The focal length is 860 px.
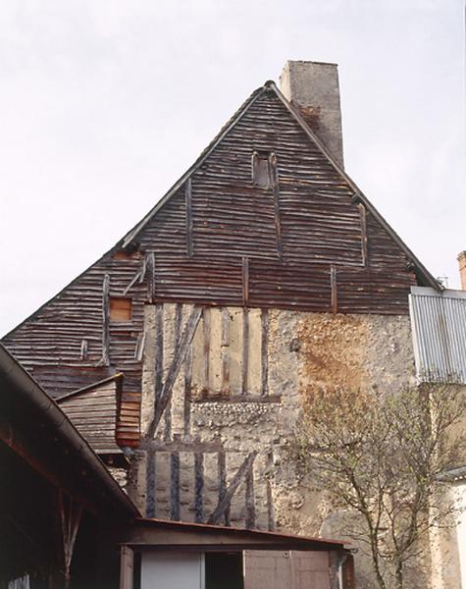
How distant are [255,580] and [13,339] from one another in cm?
543

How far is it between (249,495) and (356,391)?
2462 mm

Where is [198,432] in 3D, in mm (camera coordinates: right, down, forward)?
(-530, 2128, 13305)

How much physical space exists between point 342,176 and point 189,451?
567 centimetres

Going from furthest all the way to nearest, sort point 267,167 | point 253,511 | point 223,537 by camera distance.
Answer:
point 267,167
point 253,511
point 223,537

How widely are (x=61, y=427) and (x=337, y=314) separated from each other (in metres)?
9.47

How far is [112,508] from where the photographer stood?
980 cm

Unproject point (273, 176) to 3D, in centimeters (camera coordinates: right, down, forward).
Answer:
(71, -208, 1515)

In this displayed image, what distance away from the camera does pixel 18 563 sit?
31.2 feet

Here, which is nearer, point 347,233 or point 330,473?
point 330,473

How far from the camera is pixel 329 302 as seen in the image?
1459 cm

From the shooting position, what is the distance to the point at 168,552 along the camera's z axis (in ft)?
36.1

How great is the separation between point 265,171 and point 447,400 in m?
5.12

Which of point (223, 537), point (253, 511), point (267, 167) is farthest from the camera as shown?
point (267, 167)

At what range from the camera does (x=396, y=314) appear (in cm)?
1475

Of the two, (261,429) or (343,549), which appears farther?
(261,429)

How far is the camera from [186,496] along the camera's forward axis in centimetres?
1280

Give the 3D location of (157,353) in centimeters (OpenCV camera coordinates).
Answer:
(-120, 94, 1370)

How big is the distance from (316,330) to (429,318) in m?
2.06

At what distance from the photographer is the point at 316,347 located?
1422 cm

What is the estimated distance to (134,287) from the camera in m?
14.1

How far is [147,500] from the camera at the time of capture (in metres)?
12.7

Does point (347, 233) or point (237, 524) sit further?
point (347, 233)
